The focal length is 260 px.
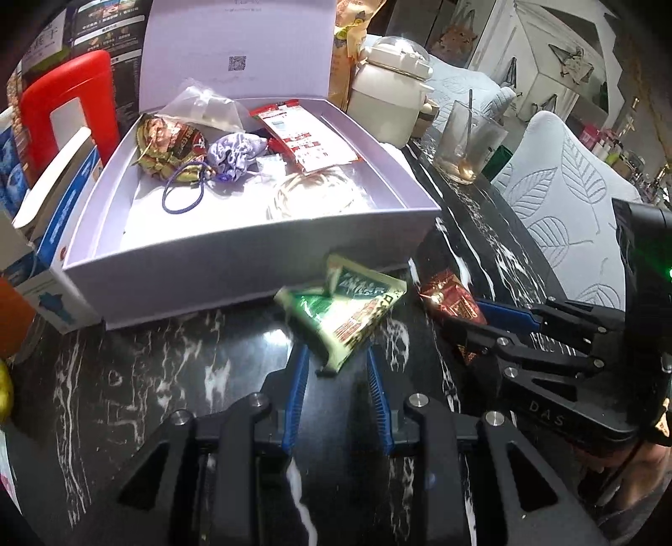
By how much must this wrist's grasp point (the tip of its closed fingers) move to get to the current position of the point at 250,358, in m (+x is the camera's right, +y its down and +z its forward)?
(-0.046, 0.006, 0.000)

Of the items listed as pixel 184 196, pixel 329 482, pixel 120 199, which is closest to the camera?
pixel 329 482

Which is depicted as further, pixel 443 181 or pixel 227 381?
pixel 443 181

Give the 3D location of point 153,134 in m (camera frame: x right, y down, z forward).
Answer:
(-0.161, -0.133, 0.157)

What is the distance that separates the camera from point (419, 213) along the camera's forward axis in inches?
5.75

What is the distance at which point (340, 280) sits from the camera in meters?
0.147

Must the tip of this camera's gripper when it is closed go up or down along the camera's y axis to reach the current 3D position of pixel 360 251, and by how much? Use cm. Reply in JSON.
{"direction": "up", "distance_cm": 5.5}

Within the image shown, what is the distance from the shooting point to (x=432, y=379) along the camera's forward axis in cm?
14.6

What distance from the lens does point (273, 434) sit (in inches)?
2.50

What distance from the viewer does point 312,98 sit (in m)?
0.247

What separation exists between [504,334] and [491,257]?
14.5 cm

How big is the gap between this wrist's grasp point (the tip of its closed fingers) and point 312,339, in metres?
0.020

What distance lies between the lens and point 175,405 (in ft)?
0.344

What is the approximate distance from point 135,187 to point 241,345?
189 mm

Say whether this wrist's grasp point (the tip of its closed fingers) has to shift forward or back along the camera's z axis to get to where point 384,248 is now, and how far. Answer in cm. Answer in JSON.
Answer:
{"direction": "forward", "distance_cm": 3.1}

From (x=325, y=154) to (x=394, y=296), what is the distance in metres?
0.135

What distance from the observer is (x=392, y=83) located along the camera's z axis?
0.746ft

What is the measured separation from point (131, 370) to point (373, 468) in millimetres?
143

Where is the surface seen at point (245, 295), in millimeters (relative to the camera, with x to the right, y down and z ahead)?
(-53, 6, 146)

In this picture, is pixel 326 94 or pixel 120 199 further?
pixel 326 94

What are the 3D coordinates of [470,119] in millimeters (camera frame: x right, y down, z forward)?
(174, -212, 247)

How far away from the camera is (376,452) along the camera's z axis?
11.4 centimetres

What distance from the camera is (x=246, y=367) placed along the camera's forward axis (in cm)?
12.8

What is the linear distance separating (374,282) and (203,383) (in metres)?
0.112

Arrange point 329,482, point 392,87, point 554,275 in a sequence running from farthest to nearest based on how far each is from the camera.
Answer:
point 554,275 → point 392,87 → point 329,482

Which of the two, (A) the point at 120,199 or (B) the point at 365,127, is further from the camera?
(B) the point at 365,127

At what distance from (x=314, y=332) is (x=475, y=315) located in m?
0.109
